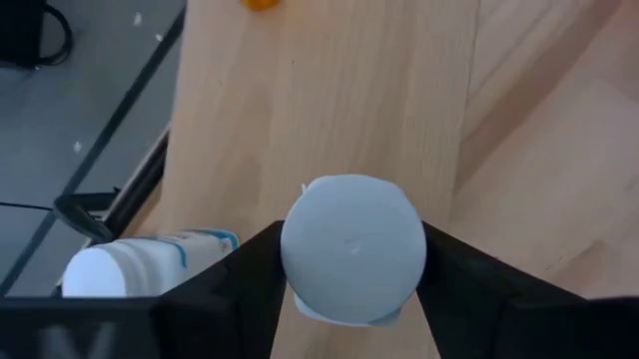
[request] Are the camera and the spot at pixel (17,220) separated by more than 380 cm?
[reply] no
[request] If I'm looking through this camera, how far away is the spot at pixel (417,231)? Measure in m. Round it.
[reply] 0.08 m.
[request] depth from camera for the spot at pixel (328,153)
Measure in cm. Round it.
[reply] 20 cm from the camera.
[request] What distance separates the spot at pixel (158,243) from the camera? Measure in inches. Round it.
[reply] Approximately 6 in.
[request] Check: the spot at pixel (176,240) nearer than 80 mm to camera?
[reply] no
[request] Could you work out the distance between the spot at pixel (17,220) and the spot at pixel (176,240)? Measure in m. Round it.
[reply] It's about 2.28 m.
